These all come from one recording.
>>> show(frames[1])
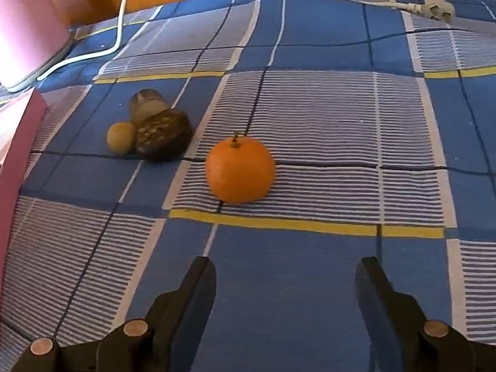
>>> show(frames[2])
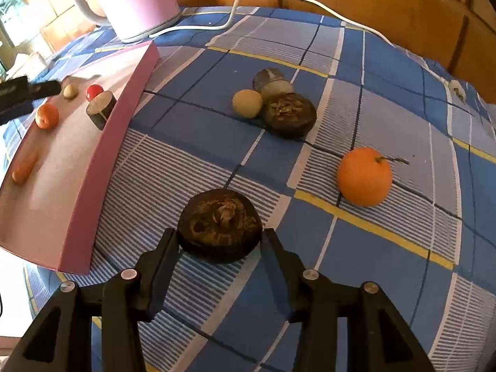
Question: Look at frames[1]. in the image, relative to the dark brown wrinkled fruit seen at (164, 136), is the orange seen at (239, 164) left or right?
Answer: right

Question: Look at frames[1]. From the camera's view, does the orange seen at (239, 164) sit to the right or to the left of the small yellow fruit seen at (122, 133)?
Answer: right

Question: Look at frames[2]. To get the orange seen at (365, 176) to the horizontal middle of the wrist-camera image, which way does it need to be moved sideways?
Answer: left

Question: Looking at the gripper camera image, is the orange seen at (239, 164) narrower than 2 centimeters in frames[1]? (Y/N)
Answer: N

